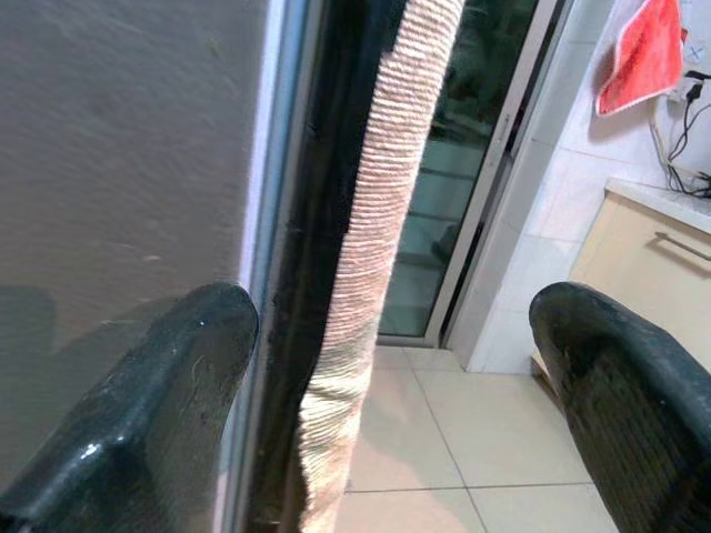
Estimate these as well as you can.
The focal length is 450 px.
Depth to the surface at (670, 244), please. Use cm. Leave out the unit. 106.2
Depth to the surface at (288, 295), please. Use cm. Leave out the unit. 11.5
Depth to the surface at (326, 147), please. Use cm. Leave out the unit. 9.9
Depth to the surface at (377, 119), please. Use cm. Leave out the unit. 9.7
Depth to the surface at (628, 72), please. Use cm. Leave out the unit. 103.1
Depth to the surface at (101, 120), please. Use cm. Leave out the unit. 8.9
